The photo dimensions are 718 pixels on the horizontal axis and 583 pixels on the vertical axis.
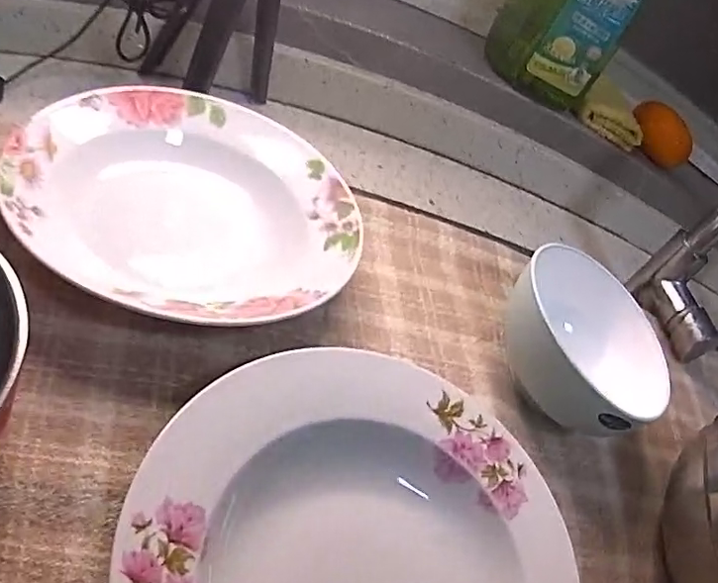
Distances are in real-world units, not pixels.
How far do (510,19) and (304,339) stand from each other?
15.26 inches

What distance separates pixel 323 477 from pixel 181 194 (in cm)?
17.1

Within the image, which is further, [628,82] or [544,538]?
[628,82]

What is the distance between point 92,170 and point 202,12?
218mm

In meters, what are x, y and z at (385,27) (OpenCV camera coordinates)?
(0.035, -0.226, 0.490)

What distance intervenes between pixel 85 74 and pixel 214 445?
350mm

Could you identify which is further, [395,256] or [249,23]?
[249,23]

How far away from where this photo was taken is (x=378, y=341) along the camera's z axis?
12.25 inches

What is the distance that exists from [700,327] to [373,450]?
34.6 cm

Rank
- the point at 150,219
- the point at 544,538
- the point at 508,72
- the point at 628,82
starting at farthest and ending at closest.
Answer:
the point at 628,82 > the point at 508,72 > the point at 150,219 > the point at 544,538

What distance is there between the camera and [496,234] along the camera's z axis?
51.0cm

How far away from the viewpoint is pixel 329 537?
8.97 inches

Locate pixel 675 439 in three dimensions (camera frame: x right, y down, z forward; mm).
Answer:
(242, 91, 402)

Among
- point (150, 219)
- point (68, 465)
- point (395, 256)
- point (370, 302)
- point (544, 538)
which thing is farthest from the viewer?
point (395, 256)

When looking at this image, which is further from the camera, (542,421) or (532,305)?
(542,421)

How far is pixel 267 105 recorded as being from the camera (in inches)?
19.15

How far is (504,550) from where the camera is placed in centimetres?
24.8

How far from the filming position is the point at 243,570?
0.20 metres

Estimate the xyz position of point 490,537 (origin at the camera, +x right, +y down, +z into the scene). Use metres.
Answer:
(0.062, 0.103, 0.250)

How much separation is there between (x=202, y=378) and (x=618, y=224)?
0.53 meters

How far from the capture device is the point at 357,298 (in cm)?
32.6

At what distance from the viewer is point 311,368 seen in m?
0.25

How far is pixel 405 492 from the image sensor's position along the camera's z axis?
10.02 inches
